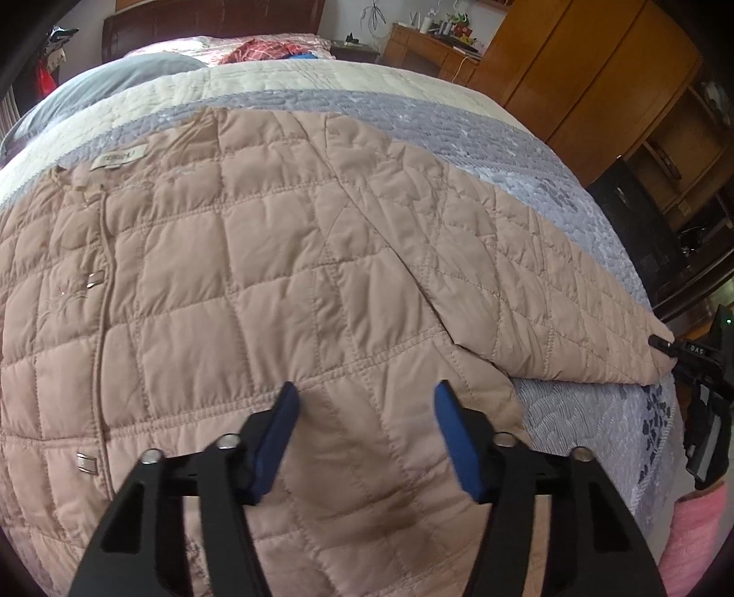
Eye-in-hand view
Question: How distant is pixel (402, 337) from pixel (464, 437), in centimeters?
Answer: 6.4 centimeters

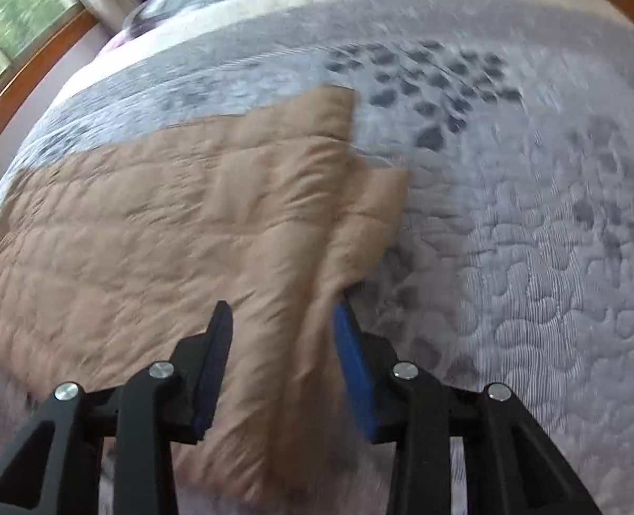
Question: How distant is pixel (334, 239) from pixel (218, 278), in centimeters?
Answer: 8.8 centimeters

